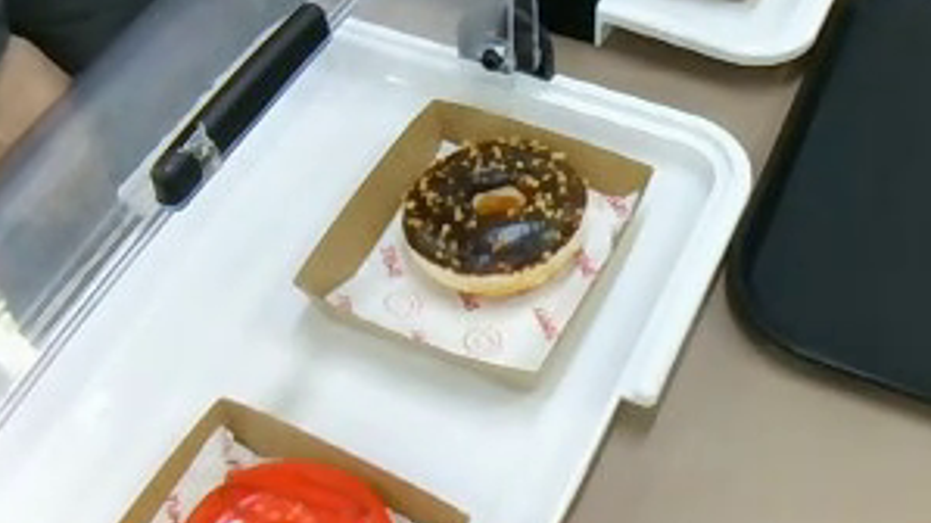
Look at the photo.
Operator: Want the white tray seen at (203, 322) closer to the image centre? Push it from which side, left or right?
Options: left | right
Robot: left
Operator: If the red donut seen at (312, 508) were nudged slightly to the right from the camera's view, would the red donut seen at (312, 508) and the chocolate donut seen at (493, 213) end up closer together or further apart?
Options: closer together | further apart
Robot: closer together
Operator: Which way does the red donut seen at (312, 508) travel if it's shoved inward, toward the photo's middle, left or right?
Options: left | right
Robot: right
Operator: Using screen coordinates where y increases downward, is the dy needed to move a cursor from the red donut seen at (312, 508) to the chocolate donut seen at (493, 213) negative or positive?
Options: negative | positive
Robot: negative
